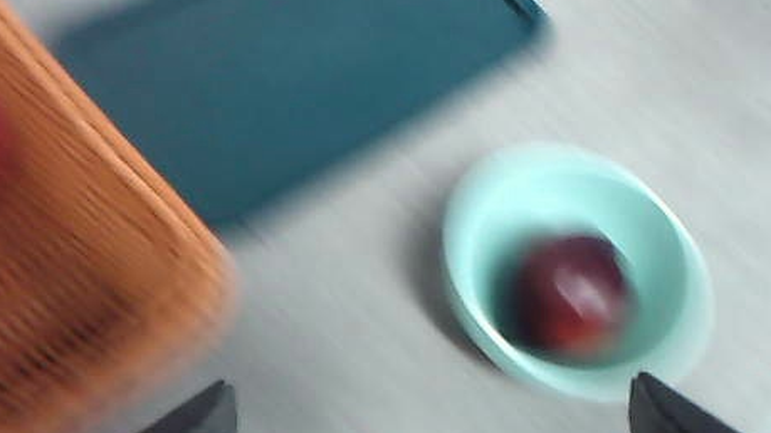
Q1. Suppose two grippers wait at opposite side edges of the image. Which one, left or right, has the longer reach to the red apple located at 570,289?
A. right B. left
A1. B

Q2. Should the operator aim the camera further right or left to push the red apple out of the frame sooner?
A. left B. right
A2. A

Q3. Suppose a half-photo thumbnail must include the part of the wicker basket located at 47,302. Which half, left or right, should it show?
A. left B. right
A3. A

